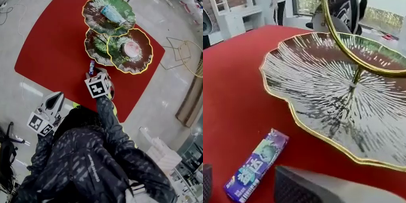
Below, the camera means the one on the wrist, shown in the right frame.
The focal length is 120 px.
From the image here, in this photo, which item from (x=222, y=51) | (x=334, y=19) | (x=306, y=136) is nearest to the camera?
(x=306, y=136)

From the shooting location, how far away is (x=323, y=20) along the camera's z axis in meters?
0.656

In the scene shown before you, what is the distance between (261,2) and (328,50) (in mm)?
3598

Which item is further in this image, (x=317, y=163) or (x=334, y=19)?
(x=334, y=19)

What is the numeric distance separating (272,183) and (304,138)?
0.196 ft

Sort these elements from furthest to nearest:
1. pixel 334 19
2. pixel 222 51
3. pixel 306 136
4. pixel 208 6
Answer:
pixel 208 6 > pixel 334 19 > pixel 222 51 > pixel 306 136

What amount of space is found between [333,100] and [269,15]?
11.595 feet

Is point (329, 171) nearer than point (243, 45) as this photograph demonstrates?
Yes

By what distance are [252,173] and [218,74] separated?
0.227 meters

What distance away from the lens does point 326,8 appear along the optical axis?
0.166 metres

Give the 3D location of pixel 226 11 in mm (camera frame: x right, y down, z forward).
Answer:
(-1628, -2297, 2220)

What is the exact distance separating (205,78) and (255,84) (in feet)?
0.420

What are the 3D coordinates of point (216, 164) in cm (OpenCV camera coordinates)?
(-8.9, 7.2, 9.9)

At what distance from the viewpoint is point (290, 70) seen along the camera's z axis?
6.93 inches

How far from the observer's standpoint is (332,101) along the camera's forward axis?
0.530 ft

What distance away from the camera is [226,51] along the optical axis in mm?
303

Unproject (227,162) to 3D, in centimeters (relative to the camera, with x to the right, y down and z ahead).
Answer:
(-7.7, 6.8, 10.5)

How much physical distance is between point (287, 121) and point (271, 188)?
0.260 ft

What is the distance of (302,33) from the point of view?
0.405 meters

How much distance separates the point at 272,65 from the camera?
15.8cm

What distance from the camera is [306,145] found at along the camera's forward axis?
0.452 ft

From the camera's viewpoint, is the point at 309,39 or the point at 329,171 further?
the point at 309,39

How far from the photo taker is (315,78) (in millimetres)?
189
